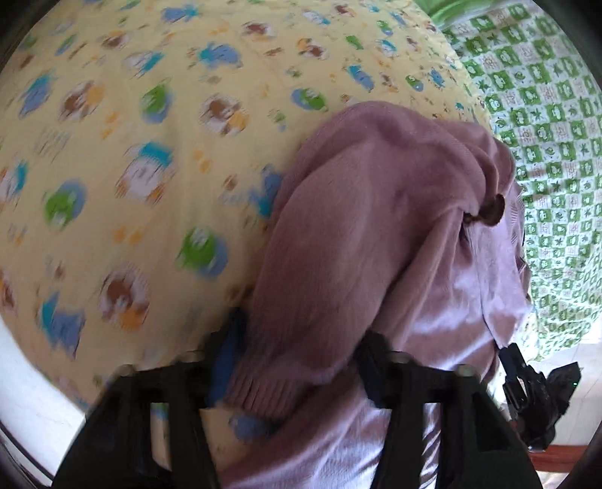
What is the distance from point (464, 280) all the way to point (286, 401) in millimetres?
238

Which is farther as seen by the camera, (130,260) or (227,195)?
(227,195)

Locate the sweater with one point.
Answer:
[358,233]

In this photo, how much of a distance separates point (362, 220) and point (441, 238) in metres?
0.09

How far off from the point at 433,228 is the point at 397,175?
0.167ft

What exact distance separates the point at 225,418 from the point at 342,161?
0.17 meters

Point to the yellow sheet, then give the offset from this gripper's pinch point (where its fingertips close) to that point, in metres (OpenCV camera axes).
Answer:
[132,169], offset (-0.088, -0.079, -0.034)

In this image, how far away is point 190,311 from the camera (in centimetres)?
11.2

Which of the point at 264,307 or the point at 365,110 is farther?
the point at 365,110

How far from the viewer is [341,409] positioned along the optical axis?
100mm

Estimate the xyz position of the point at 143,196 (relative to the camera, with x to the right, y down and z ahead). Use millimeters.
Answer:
(-80, -29, 100)

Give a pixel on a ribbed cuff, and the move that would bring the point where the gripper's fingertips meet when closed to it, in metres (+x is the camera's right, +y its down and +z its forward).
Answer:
(271,388), offset (-0.013, 0.037, -0.023)

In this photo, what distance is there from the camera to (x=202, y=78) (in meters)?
0.12

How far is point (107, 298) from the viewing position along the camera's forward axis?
9.0 centimetres

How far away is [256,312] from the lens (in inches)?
4.38

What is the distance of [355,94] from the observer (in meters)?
0.17

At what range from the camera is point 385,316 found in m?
0.13

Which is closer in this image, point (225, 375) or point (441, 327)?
point (225, 375)

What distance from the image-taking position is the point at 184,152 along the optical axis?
0.365 feet

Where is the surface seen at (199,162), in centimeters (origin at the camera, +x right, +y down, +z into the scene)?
(-5.4, -5.0, 11.6)
